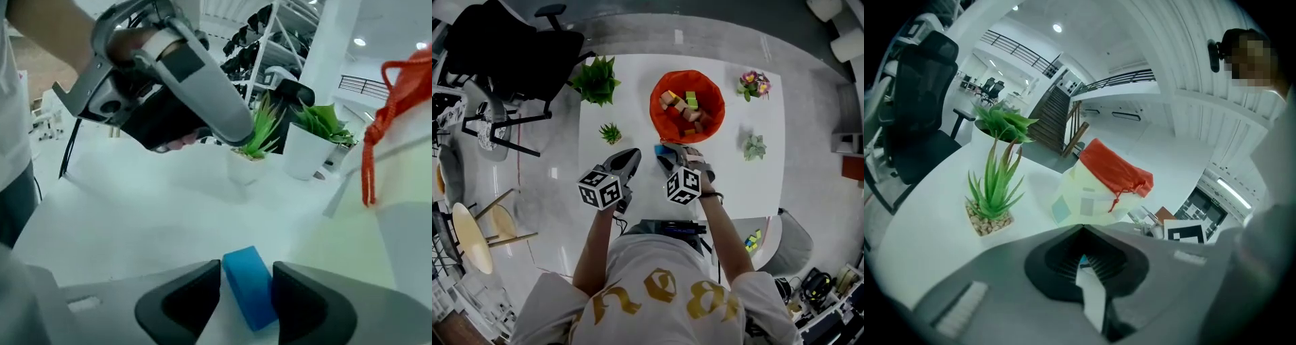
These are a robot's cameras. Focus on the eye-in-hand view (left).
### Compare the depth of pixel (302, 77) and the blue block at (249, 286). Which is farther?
pixel (302, 77)

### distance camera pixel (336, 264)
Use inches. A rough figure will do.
about 2 inches

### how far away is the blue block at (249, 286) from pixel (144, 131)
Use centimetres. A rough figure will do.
about 16 centimetres

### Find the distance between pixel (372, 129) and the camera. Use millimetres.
about 38 millimetres

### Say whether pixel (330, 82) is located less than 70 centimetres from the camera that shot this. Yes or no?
no

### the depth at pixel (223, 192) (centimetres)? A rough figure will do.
about 20 centimetres

